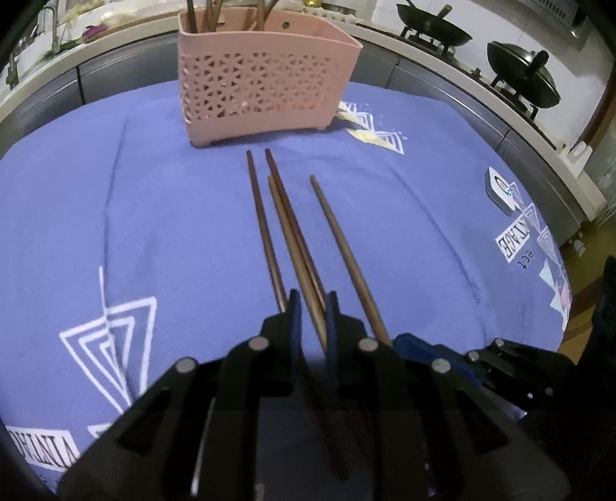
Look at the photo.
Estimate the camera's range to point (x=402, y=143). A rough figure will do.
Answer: Seen from the camera, point (x=402, y=143) lies at a depth of 0.27 meters.
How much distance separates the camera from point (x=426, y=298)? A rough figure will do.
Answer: From the lens, point (x=426, y=298) is about 0.16 meters away.
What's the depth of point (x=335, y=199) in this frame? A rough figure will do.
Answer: The range from the camera to point (x=335, y=199) is 0.19 meters.
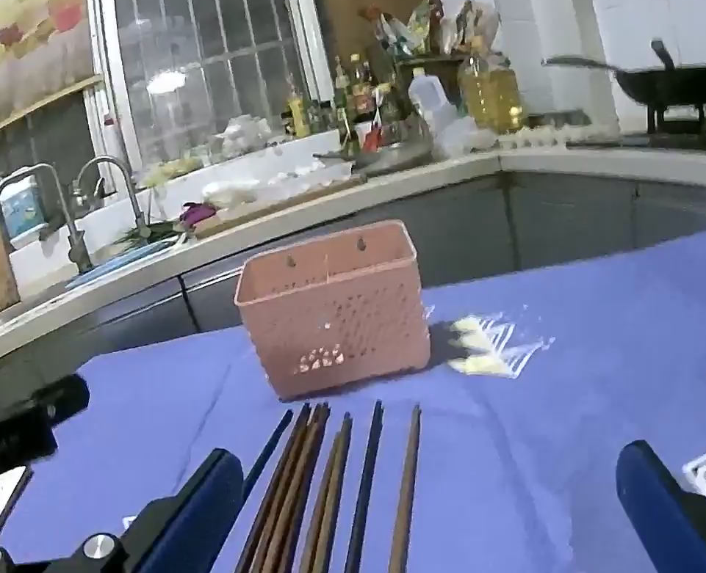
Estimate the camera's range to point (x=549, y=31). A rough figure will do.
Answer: Seen from the camera, point (x=549, y=31) lies at a depth of 1.16 meters.
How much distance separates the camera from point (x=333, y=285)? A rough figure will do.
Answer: From the lens, point (x=333, y=285) is about 0.37 meters away.
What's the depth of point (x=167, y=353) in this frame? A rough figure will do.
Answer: The range from the camera to point (x=167, y=353) is 0.62 meters.
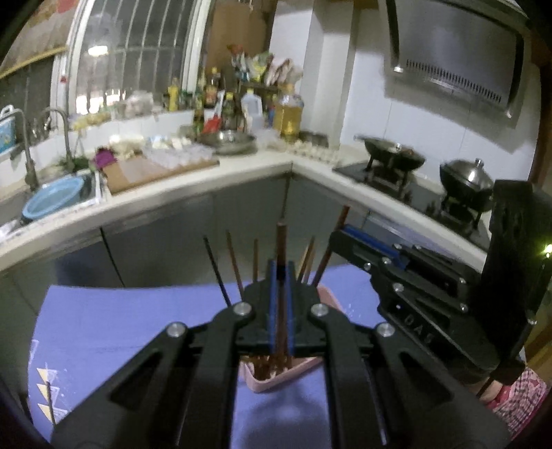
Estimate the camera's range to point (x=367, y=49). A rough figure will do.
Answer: Seen from the camera, point (x=367, y=49) lies at a depth of 0.87 meters.
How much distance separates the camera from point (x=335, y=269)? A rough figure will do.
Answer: From the lens, point (x=335, y=269) is about 0.53 meters away.
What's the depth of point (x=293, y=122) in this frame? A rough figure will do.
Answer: The range from the camera to point (x=293, y=122) is 1.02 meters.
